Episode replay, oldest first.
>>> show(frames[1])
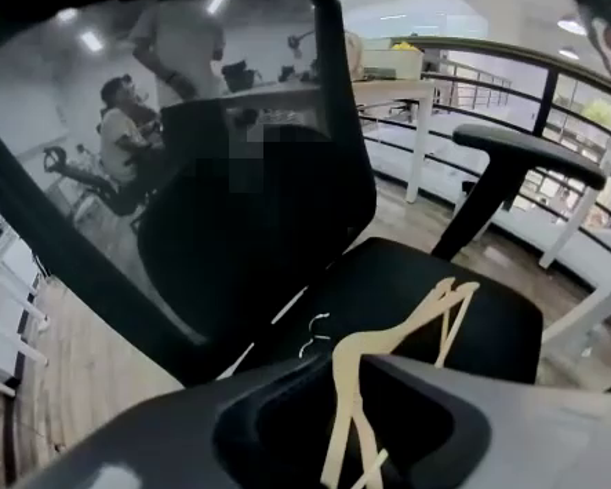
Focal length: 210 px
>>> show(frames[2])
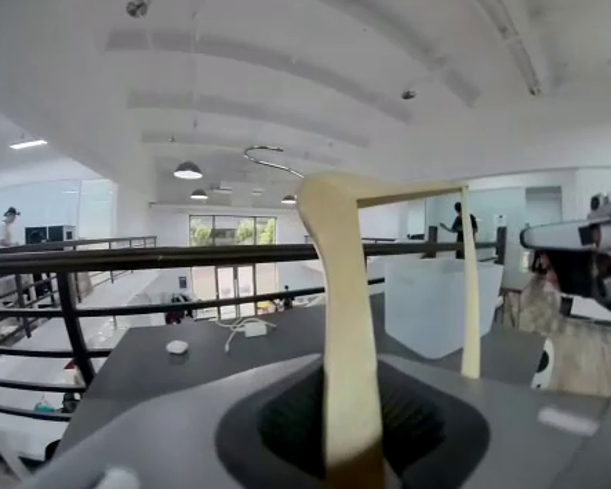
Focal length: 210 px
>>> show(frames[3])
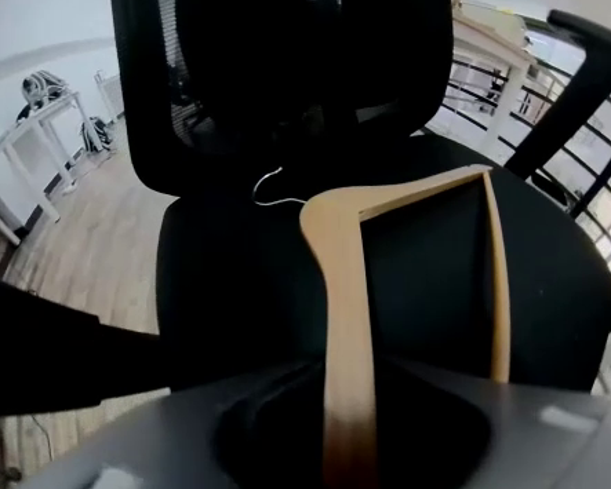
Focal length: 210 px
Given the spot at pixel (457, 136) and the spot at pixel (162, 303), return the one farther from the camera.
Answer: The spot at pixel (457, 136).
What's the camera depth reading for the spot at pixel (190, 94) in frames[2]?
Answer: 3.334 m.
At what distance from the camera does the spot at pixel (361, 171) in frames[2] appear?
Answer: 5.657 m.
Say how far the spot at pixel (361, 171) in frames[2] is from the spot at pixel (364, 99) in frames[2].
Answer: 2.343 m.
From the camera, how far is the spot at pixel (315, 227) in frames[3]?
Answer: 0.123 m.
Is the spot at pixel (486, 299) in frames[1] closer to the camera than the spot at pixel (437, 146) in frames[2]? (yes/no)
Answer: Yes.
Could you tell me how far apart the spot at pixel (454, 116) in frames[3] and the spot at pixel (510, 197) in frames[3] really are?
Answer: 1.646 m.
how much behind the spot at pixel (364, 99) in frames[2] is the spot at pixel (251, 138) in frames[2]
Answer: 1.494 m.
